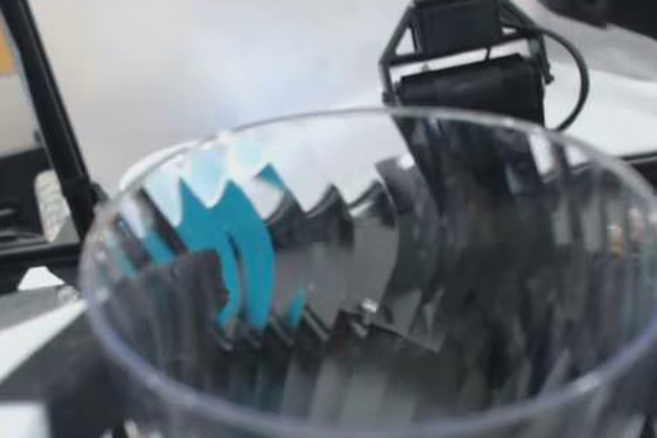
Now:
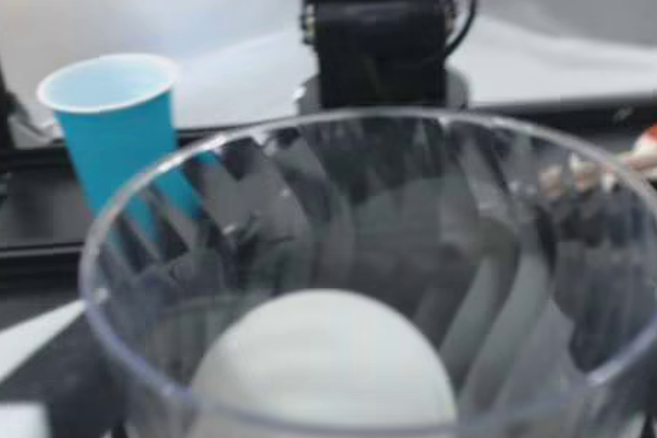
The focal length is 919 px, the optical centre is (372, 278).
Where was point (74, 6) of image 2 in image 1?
[153, 90]
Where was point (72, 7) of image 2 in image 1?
[152, 91]
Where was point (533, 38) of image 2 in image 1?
[626, 84]
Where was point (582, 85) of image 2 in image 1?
out of view
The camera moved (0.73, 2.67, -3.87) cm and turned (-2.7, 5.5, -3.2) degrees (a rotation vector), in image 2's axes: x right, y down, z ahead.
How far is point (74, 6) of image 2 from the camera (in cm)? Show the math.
In image 1: (153, 90)
Lens distortion: small
Corrected for the turn = (153, 90) rotated by (2.7, -5.5, 3.2) degrees = (67, 23)
Shift in y = 23 - 6 = 17 px
Pixels from centre = 23 - 278 = -255 px
Depth = (focal length * move down - pixels from centre * move ahead) / shift = (919 * 2.67 - (-255) * (-3.87)) / 17 = (2453.73 - 986.85) / 17 = 1466.88 / 17 = 86.3 cm
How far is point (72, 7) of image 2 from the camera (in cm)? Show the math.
In image 1: (152, 91)
Lens distortion: small
Corrected for the turn = (152, 91) rotated by (2.7, -5.5, 3.2) degrees = (66, 24)
Shift in y = 24 - 7 = 17 px
Pixels from centre = 24 - 278 = -254 px
Depth = (focal length * move down - pixels from centre * move ahead) / shift = (919 * 2.67 - (-254) * (-3.87)) / 17 = (2453.73 - 982.98) / 17 = 1470.75 / 17 = 86.5 cm
